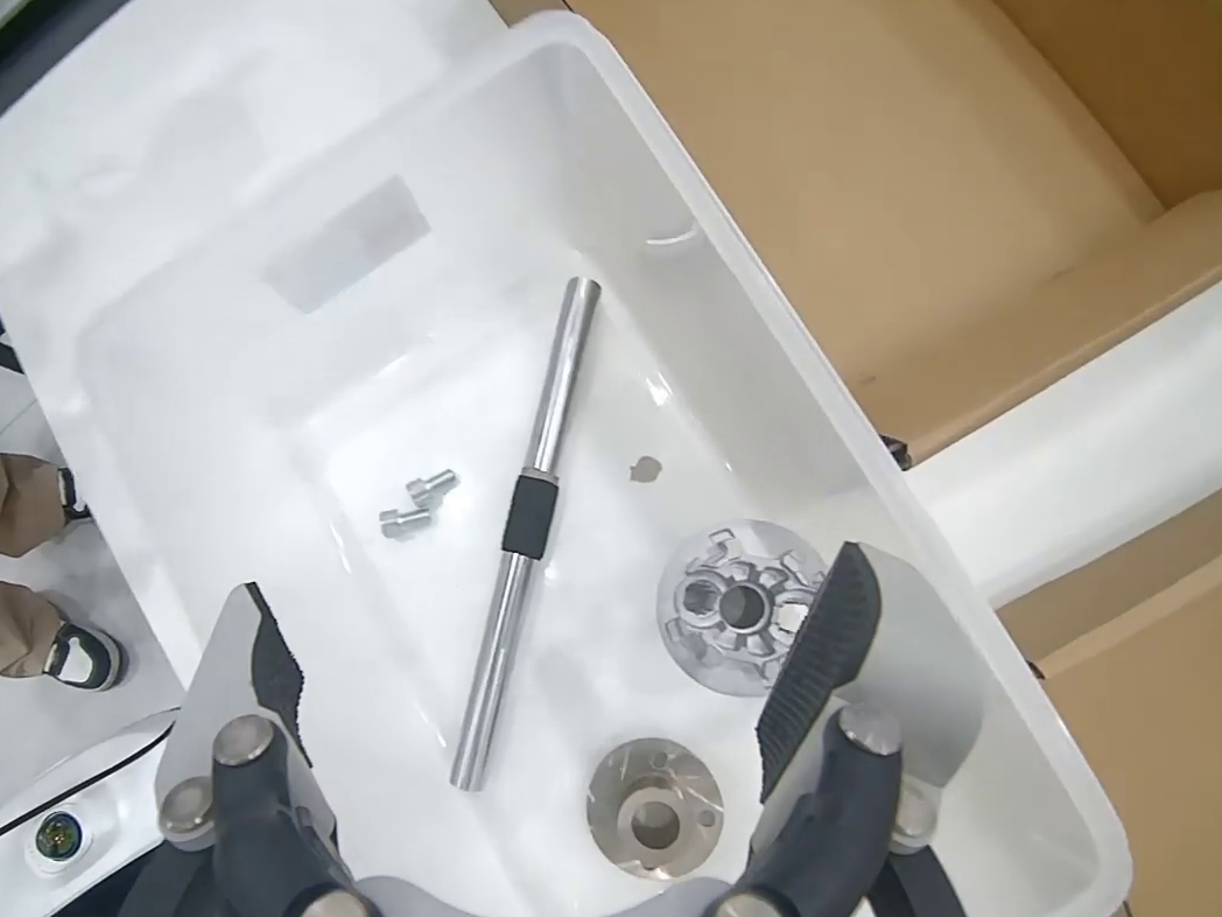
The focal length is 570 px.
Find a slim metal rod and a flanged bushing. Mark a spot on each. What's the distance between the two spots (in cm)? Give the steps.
Slim metal rod: at (528, 532), depth ~ 23.7 cm
Flanged bushing: at (653, 812), depth ~ 22.3 cm
Offset across the image ~ 12.0 cm
Depth offset = 23.7 - 22.3 = 1.4 cm
Total distance = sqrt(offset across the image**2 + depth offset**2) = sqrt(12.0**2 + 1.4**2) = 12.1 cm
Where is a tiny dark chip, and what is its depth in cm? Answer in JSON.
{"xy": [644, 470], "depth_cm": 24.9}
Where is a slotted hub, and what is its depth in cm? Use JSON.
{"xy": [728, 611], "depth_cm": 23.7}
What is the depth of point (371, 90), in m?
0.284
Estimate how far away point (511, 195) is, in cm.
21.3
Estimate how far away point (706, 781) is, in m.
0.226
